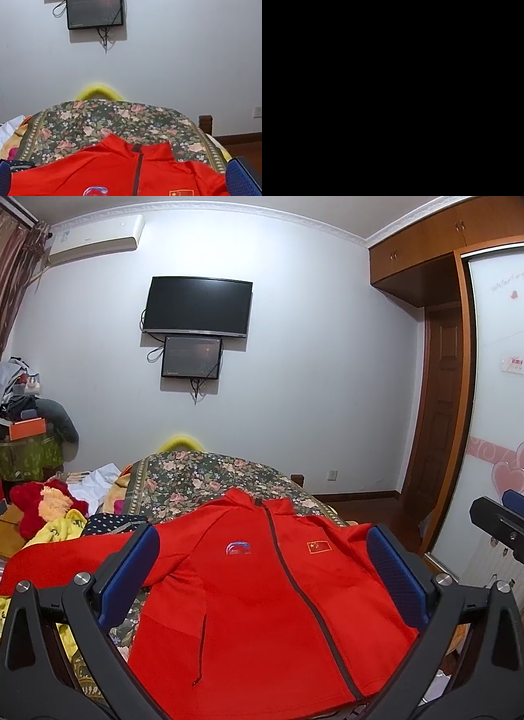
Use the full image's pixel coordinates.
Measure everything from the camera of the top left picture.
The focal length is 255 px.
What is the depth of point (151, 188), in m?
0.594
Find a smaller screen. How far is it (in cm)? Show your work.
Position in the image: (95, 7)
Edges: (66, 8), (121, 4)
Span in pixels = sqrt((121 - 66)^2 + (8 - 4)^2) = 55 px
Physical span ≈ 39.2 cm
Distance = focal length * physical span / span in pixels = 255 * 39.2 / 55 = 181.7 cm
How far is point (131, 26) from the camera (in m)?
1.795
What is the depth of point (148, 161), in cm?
70.0
